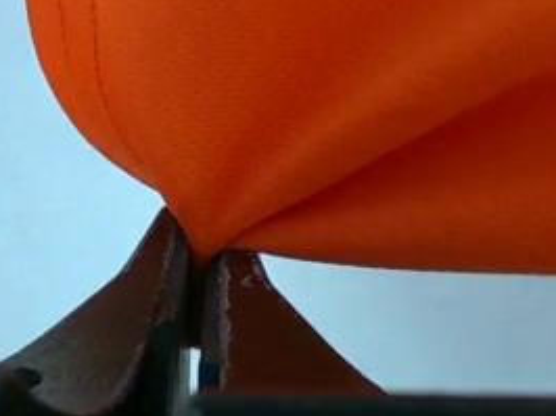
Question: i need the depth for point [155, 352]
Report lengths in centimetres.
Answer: Maybe 8.5 cm.

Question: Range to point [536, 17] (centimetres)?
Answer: 18.6 cm or so.

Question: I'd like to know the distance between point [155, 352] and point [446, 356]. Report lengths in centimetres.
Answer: That's roughly 24.5 cm.

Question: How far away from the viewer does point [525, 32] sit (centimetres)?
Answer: 18.5 cm from the camera.

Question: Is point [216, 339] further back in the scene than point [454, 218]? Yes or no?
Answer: No

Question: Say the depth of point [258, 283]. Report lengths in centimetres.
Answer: I'd say 10.9 cm.

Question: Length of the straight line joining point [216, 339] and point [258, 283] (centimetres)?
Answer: Around 1.9 cm, point to point.

